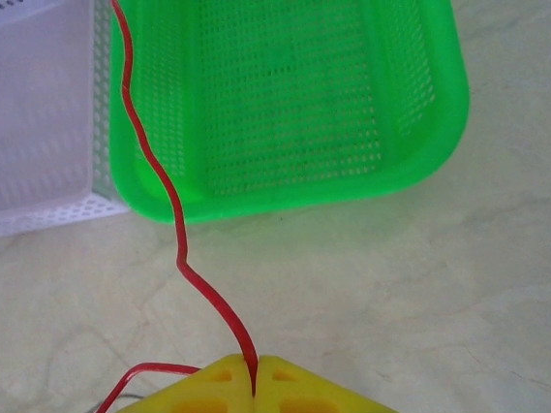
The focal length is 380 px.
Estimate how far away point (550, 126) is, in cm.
31.4
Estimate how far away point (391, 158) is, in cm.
34.0
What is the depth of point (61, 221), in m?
0.408
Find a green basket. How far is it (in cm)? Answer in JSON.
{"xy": [329, 191], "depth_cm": 25.6}
